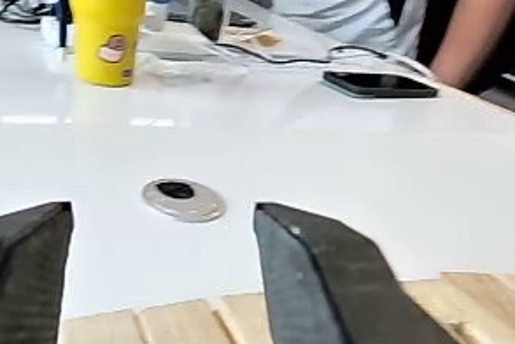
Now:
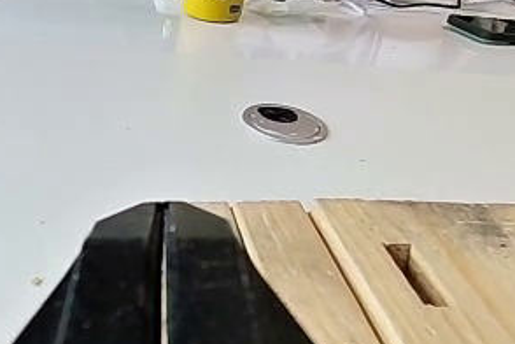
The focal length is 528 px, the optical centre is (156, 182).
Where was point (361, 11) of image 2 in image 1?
[245, 69]
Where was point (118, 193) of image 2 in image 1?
hidden
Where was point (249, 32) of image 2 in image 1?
[143, 94]
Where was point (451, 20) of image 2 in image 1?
[323, 75]
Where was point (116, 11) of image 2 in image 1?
[4, 78]
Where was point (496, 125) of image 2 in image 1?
[373, 183]
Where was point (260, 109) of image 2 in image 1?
[158, 186]
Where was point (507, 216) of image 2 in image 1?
hidden
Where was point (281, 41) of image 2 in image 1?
[172, 104]
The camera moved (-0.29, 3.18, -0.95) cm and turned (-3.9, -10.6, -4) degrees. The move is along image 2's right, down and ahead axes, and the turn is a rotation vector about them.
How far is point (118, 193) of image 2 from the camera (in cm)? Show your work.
Match in image 1: hidden, so can't triangulate
Estimated depth ≈ 27.6 cm
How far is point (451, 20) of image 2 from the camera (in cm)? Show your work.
Match in image 1: (323, 75)
Lens distortion: small
Corrected for the turn = (323, 75) rotated by (3.9, 10.6, 4) degrees = (452, 43)
Shift in y = 43 − 20 = 23 px
Pixels from centre = 43 − 182 = -139 px
Depth = (focal length × move down − pixels from centre × move ahead) ÷ shift = (528 × 3.18 − (-139) × (-0.95)) ÷ 23 = (1679.04 − 132.05) ÷ 23 = 1546.99 ÷ 23 = 67.3 cm
